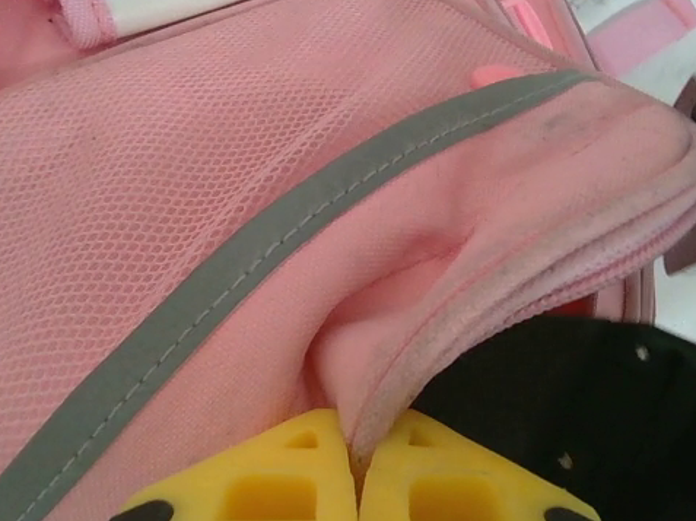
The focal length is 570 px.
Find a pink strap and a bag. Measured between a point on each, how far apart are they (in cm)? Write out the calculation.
Pink strap: at (654, 22), depth ≈ 31.5 cm
Bag: at (83, 299), depth ≈ 12.1 cm
Gap in the image plane ≈ 26.9 cm
Depth gap = 31.5 − 12.1 = 19.4 cm
Distance = √(gap in the image plane² + depth gap²) = √(26.9² + 19.4²) = 33.2 cm
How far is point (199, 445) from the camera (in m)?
0.109
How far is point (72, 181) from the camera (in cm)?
13.4
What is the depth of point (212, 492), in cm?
6.6
